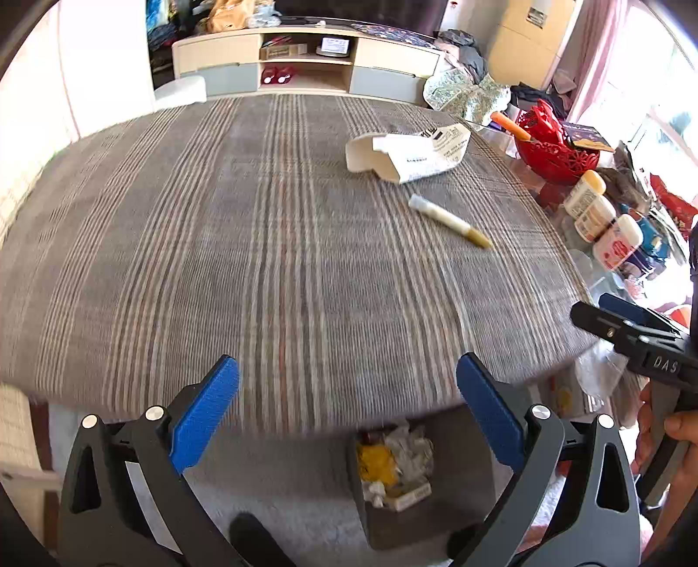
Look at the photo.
Prompt: Estimate how far from the lens the point at 398,471 is. (in cm) Round it. Reply in plain English.
Response: About 40 cm from the camera.

Prompt: Looking at this photo, would you say the point at 367,89 is nearer to the camera than the point at 476,140? Write 1 for yes and 0 for no.
Response: 0

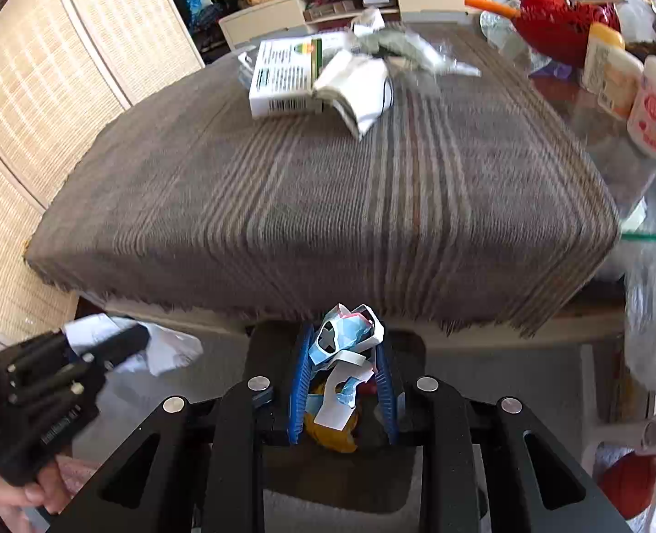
Prompt: Estimate how far from the lens the point at 174,326 is. (in cm) Round it. Reply in plain English.
Response: About 58 cm from the camera.

Prompt: Looking at this photo, would you say the point at 485,262 is nearer to the camera than the point at 186,254? Write 1 for yes and 0 for no.
Response: 1

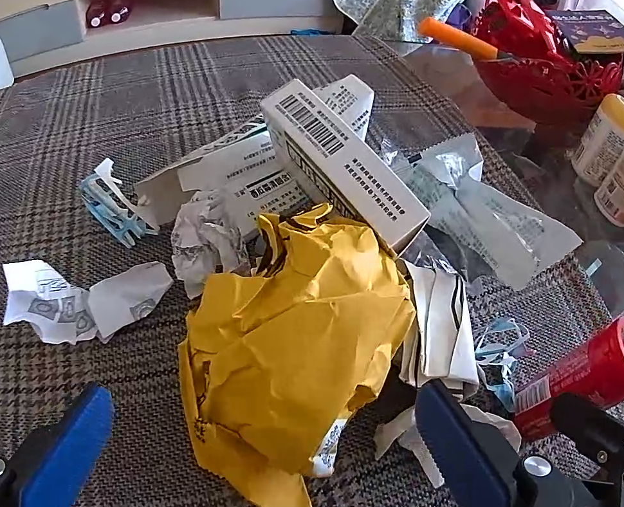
Prompt: Estimate how far from the lens the point at 276,119 is. (in cm) Round it. Reply in plain English.
Response: About 18 cm from the camera.

Prompt: Looking at this photo, would you say the point at 172,288 is nearer to the camera than the point at 311,276? Write 1 for yes and 0 for no.
Response: 0

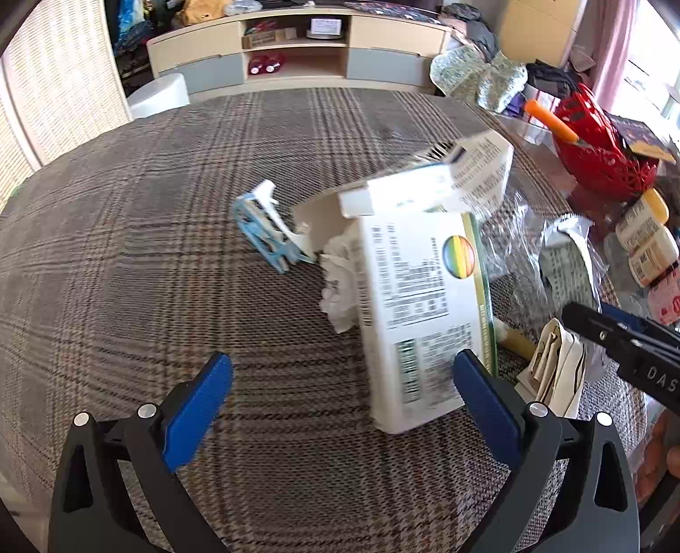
Prompt: Estimate how far from the lens the point at 410,419 is. (in cm) Round it. Reply in plain English.
Response: About 10 cm from the camera.

Prompt: Looking at this photo, would you say the point at 574,338 is nearer to the camera than the point at 560,215? Write 1 for yes and 0 for no.
Response: 1

